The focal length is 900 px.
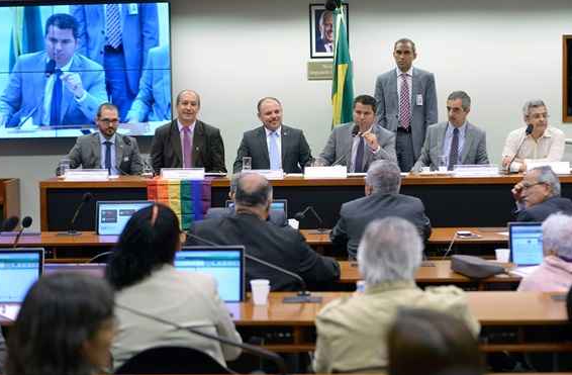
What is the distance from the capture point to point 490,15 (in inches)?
381

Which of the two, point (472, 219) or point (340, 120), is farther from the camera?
point (340, 120)

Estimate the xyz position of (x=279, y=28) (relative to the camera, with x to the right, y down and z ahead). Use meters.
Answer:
(-0.07, -1.70, 9.63)

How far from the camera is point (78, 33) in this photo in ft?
30.9

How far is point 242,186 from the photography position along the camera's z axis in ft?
14.7

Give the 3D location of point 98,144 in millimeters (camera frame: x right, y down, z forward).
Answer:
(-1655, -384, 7936)

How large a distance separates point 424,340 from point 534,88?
8.78 m

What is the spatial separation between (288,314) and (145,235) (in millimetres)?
768

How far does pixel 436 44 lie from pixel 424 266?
520 centimetres

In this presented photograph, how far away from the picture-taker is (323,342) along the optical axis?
2843mm

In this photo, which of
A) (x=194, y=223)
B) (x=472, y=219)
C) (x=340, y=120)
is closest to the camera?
(x=194, y=223)

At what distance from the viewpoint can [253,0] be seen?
9630 mm

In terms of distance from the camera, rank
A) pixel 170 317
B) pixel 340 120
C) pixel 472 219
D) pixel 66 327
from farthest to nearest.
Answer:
pixel 340 120 > pixel 472 219 > pixel 170 317 > pixel 66 327

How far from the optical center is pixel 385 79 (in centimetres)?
889

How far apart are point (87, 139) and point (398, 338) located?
6863 mm

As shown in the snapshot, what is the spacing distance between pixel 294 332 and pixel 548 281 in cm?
124

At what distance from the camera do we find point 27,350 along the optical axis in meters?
1.91

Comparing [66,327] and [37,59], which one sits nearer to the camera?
[66,327]

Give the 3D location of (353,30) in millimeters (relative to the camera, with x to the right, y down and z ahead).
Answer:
(717, -1671, 9612)

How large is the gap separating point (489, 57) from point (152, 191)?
4420 millimetres

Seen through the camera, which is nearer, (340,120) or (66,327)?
(66,327)

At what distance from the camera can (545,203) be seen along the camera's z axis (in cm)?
541

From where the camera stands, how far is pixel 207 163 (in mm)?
7969
